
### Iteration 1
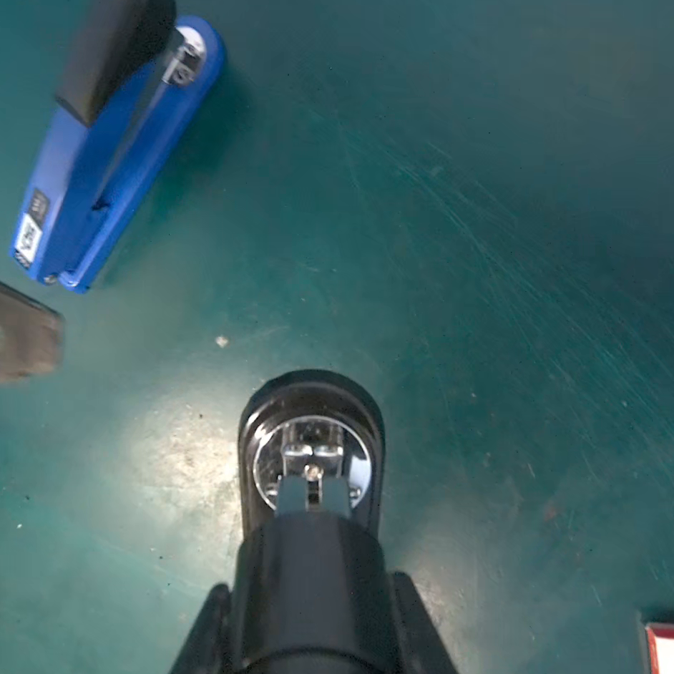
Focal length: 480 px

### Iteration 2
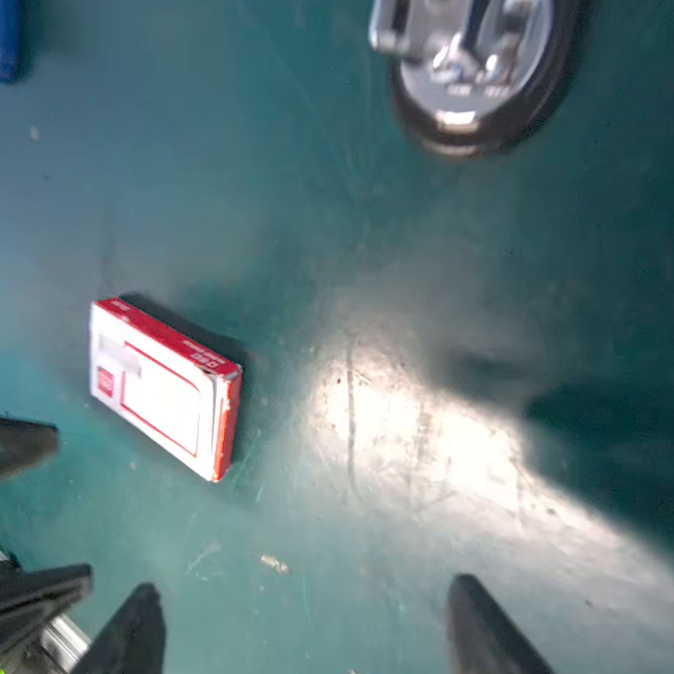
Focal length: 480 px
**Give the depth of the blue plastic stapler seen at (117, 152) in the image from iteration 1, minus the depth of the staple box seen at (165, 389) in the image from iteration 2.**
7.3cm

